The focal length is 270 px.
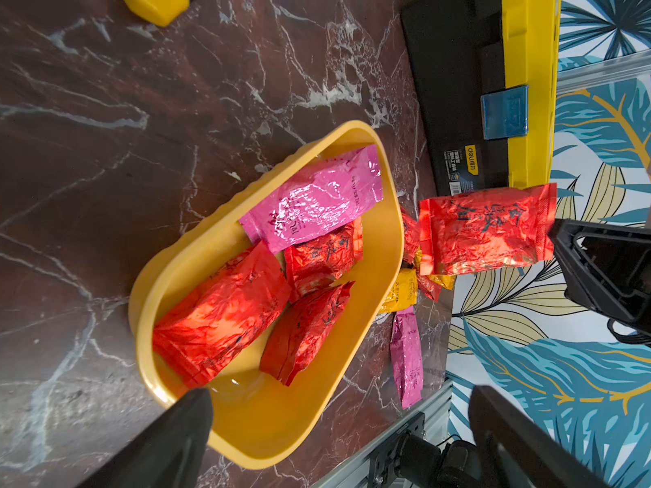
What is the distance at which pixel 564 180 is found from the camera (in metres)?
0.618

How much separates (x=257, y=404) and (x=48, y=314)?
5.79 inches

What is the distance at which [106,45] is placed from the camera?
0.160 meters

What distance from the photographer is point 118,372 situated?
0.577ft

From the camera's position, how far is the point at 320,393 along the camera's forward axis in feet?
0.741

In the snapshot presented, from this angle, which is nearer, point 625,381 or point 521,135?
point 521,135

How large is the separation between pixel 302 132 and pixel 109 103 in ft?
0.491

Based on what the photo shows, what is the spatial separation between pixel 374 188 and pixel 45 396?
257 millimetres

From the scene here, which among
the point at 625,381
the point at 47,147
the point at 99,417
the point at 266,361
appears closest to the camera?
the point at 47,147

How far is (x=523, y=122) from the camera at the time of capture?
0.372 metres

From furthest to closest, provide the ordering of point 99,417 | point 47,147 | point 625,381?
point 625,381
point 99,417
point 47,147

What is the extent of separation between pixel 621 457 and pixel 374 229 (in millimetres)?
688

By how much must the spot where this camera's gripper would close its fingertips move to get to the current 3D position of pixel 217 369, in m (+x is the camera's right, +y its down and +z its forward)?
(-0.081, 0.033, 0.104)

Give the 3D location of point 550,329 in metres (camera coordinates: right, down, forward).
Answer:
(0.516, 0.183, 0.598)

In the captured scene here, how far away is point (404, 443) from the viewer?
1.513 feet

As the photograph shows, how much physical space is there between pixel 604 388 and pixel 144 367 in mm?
799

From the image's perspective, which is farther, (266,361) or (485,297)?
(485,297)

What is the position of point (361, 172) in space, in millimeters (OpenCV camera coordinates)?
(33, -60, 244)

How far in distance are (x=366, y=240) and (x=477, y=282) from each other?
540 millimetres

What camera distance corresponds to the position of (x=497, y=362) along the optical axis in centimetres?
66.0

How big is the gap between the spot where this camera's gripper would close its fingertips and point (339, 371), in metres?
0.151

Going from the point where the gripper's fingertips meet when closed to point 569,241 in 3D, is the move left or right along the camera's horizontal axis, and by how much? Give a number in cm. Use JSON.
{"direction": "right", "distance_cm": 17.3}

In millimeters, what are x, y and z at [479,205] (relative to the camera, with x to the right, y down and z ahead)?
(111, -26, 190)

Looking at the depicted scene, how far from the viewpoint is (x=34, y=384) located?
150 millimetres

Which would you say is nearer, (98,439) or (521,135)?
(98,439)

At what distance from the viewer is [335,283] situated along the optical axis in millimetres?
308

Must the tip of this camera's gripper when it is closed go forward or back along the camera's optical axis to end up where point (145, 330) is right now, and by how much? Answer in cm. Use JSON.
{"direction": "forward", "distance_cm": 3.0}
